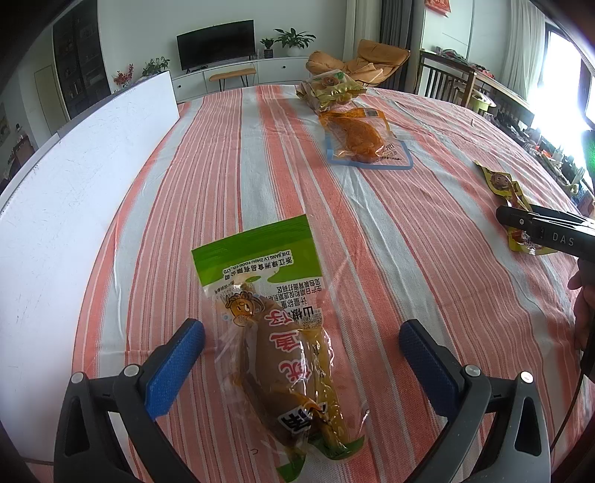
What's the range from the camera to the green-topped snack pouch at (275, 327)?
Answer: 3.2 in
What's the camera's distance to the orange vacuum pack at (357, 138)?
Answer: 8.0 in
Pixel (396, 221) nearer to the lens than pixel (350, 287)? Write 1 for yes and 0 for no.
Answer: 0
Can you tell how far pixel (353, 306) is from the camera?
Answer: 4.6 in
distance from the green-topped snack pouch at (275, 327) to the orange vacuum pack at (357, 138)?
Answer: 7.9 in
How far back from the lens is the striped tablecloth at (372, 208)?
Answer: 6.5 in
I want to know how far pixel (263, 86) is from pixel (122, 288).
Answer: 17.8 in
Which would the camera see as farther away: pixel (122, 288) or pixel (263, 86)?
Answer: pixel (263, 86)
